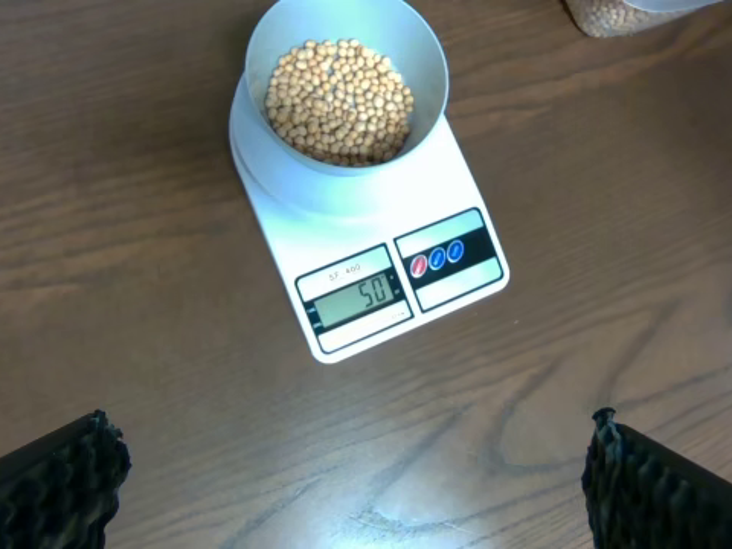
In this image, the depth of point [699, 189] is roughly 41.4 cm.
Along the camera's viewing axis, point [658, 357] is 38.5 cm out.
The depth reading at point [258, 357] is 33.6 cm.
